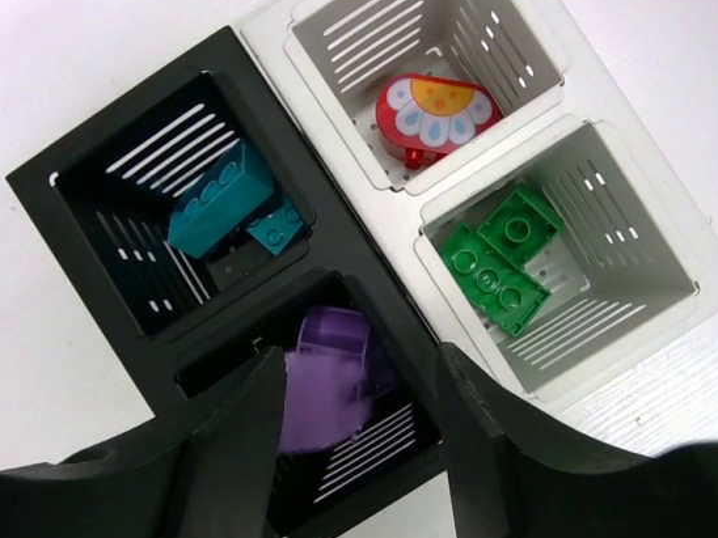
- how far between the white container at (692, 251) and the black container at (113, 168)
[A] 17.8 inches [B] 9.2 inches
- [B]
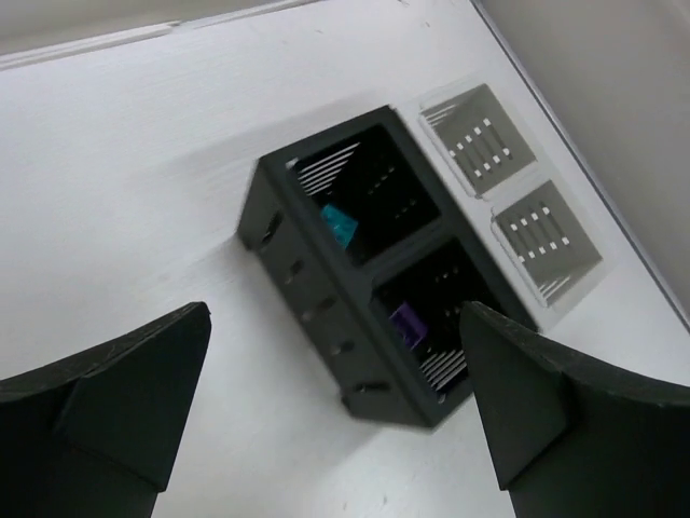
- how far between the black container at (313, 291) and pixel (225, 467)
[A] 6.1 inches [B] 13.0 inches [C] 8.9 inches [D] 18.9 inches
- [A]
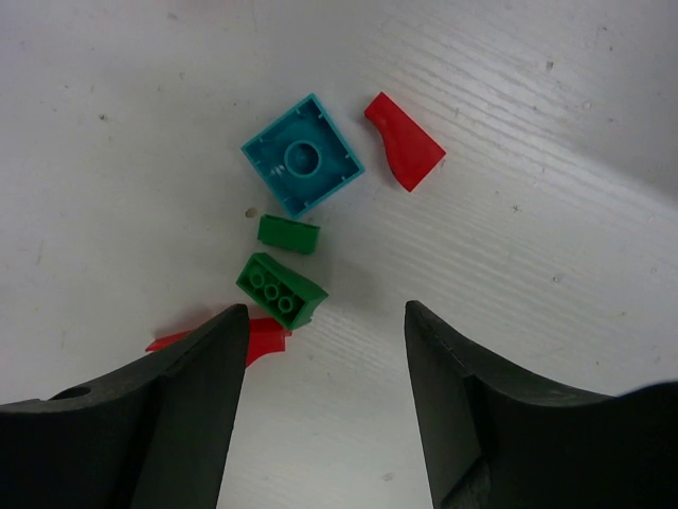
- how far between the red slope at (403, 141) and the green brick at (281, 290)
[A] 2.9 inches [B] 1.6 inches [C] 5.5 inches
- [A]
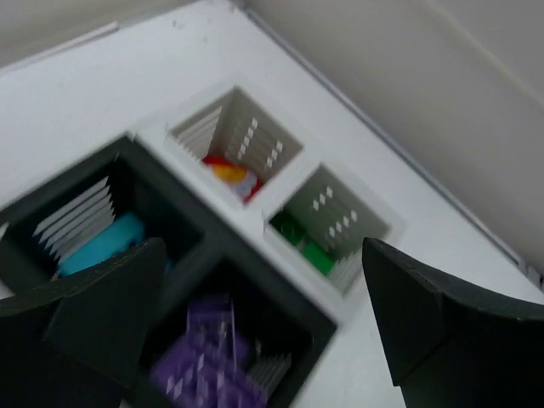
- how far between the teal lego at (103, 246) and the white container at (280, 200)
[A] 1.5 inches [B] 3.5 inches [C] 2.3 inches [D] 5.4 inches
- [D]
